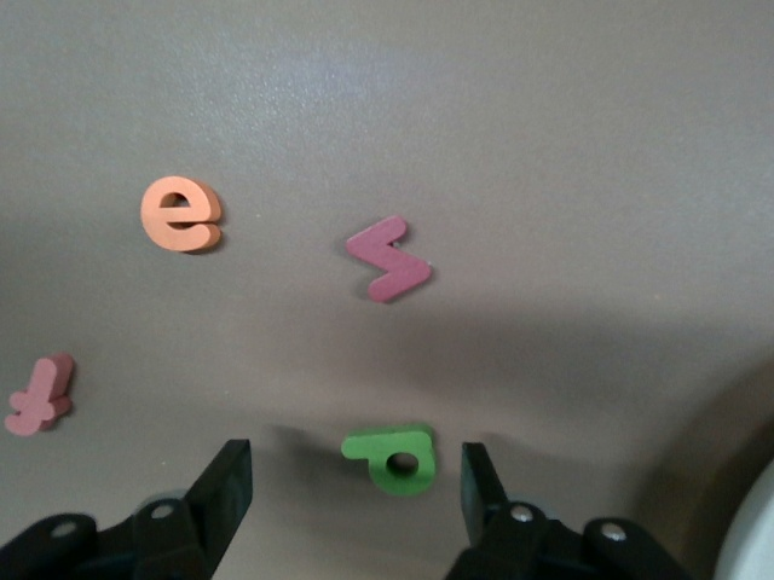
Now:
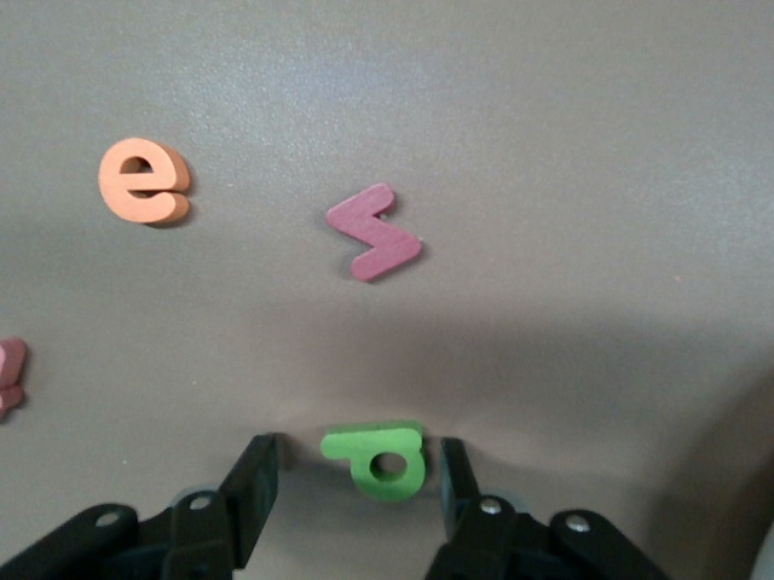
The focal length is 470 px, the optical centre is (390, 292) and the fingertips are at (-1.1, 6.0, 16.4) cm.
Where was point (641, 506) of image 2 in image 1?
[634, 481]
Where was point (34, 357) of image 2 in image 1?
[80, 370]
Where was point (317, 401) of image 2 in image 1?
[337, 407]
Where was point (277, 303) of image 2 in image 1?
[301, 321]
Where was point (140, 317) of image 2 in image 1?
[177, 334]
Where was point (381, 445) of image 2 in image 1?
[396, 446]
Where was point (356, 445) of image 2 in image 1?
[373, 446]
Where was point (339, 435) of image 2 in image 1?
[357, 438]
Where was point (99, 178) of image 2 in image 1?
[141, 211]
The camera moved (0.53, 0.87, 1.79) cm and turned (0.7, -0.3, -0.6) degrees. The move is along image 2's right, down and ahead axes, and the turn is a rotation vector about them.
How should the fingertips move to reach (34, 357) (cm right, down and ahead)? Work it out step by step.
Same point in image 1: (80, 370)
Lens distortion: small
Corrected for the turn = (80, 370) rotated by (-0.7, 0.3, 0.6) degrees = (82, 372)
Disparity in x = 82 - 34 = 48 px
Pixels from centre = 82 - 390 = -308 px
Depth = (focal length × move right - pixels from centre × move ahead) / disparity = (470 × 0.53 - (-308) × 1.79) / 48 = (249.1 - (-551.32)) / 48 = 800.42 / 48 = 16.7 cm
Right of the camera ≈ -12.8 cm
Down from the camera ≈ 2.3 cm
From the fingertips = (right, down, depth) - fingertips = (-12.8, 2.3, 16.7) - (-1.1, 6.0, 16.4) = (-11.7, -3.7, 0.3) cm
If I closed now, would that point be between the fingertips? no
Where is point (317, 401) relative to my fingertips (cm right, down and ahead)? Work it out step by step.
Same point in image 1: (337, 407)
Lens distortion: small
Corrected for the turn = (337, 407) rotated by (-0.7, 0.3, 0.6) degrees = (338, 412)
Disparity in x = 338 - 317 = 21 px
Pixels from centre = 338 - 390 = -52 px
Depth = (focal length × move right - pixels from centre × move ahead) / disparity = (470 × 0.53 - (-52) × 1.79) / 21 = (249.1 - (-93.08)) / 21 = 342.18 / 21 = 16.3 cm
Right of the camera = (x - centre x) × depth / focal length = (317 - 390) × 16.3 / 470 = -2.5 cm
Down from the camera = (y - centre y) × depth / focal length = (401 - 292) × 16.3 / 470 = 3.8 cm
From the fingertips = (right, down, depth) - fingertips = (-2.5, 3.8, 16.3) - (-1.1, 6.0, 16.4) = (-1.4, -2.2, -0.1) cm
If I closed now, would that point be between the fingertips? no
